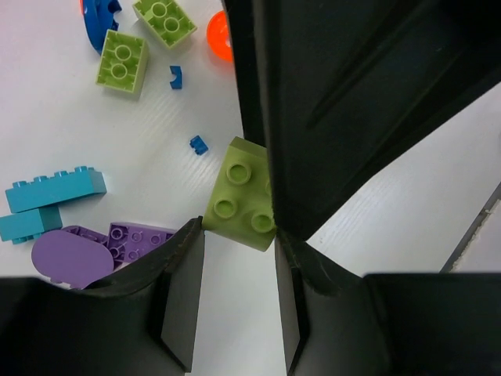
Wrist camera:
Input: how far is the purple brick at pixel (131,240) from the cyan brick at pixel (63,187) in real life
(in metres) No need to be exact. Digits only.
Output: 0.07
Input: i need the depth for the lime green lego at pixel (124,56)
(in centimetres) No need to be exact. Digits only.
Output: 26
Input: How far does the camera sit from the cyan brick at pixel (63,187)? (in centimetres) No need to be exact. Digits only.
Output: 24
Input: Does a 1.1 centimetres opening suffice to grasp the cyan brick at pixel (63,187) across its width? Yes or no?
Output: no
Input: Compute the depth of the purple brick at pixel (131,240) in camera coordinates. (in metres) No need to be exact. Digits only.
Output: 0.26
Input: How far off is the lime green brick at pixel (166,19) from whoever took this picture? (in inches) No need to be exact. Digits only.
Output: 10
